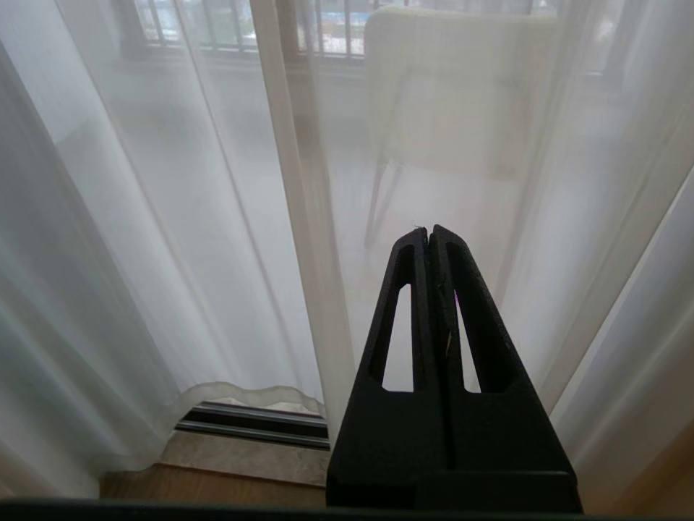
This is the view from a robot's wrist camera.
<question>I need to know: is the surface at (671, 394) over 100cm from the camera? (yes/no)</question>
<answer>No</answer>
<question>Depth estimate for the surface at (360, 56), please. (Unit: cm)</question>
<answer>47.1cm</answer>
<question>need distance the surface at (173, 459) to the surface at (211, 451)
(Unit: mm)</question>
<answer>84mm</answer>
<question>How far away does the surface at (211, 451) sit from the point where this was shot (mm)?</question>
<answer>1166mm</answer>
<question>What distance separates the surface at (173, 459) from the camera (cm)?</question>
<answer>113.9cm</answer>
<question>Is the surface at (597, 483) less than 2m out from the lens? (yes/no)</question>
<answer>Yes</answer>
